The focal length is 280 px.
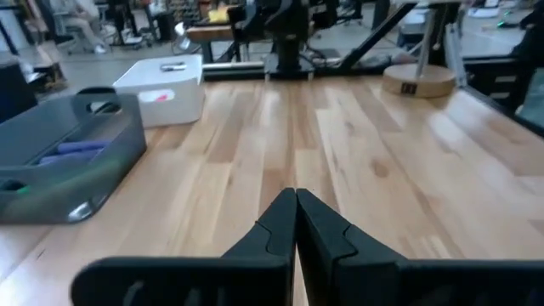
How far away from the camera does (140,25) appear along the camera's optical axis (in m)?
5.207

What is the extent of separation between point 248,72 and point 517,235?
0.615 metres

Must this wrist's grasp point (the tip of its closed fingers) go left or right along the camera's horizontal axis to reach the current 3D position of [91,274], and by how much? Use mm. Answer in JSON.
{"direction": "left", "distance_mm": 33}

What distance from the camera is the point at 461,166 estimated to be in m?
0.354

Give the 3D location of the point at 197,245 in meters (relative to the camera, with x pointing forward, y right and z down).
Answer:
(0.269, -0.075, 0.088)

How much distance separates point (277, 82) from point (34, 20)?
208.77 inches

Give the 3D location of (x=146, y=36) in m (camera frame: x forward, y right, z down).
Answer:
(5.209, -2.424, -2.253)

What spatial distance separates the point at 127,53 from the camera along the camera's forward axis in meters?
4.891

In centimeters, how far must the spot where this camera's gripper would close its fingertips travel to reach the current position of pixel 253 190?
22.9

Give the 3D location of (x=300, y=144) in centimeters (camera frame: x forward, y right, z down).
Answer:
(42.2, 4.1, -1.6)

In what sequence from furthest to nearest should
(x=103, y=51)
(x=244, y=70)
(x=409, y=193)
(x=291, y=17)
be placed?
(x=103, y=51), (x=244, y=70), (x=291, y=17), (x=409, y=193)

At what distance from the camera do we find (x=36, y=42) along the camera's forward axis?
4086 mm

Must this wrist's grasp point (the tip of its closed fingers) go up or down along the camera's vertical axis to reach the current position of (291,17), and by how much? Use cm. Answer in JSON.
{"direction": "up", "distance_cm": 23.5}

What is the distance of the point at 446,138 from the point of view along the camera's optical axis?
0.416 meters

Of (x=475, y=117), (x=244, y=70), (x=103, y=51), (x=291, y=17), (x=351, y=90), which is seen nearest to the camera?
(x=291, y=17)

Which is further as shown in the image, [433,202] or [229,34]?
[229,34]

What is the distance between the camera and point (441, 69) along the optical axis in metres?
0.606

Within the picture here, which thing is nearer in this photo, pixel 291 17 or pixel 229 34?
pixel 291 17

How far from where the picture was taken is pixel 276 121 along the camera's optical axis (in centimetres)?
49.7

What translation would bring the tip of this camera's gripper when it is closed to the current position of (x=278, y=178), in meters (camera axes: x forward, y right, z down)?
(0.243, -0.004, 0.011)

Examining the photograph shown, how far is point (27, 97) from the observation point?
9.783 feet

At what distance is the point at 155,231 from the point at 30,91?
150.34 inches

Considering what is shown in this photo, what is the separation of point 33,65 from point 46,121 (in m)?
4.468

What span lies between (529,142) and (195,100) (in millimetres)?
527

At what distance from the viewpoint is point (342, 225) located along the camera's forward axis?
7.4 centimetres

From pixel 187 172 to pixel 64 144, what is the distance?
20.9 centimetres

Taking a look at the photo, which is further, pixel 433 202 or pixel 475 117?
pixel 475 117
